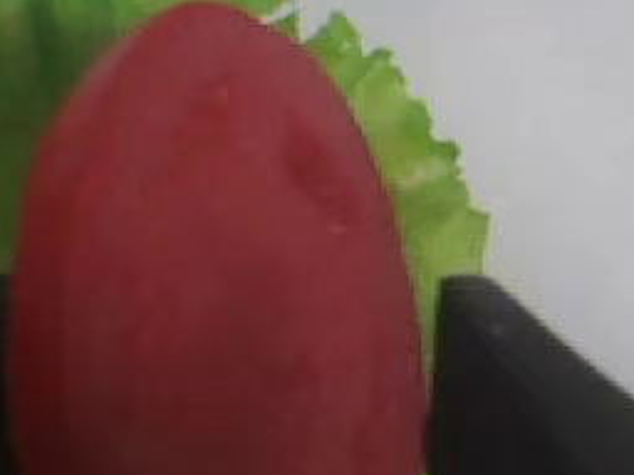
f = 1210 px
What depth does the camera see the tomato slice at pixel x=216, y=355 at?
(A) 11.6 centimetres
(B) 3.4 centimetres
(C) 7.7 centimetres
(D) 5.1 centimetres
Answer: A
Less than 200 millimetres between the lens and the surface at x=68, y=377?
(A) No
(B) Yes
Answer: B
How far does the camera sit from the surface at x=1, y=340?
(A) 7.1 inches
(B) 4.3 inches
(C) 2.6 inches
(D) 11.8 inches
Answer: B
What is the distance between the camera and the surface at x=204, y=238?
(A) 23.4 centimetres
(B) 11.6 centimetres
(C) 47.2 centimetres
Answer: B
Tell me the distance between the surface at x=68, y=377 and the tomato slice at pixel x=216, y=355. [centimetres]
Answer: 1.7 centimetres
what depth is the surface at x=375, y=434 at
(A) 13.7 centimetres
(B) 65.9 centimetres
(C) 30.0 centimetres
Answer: A
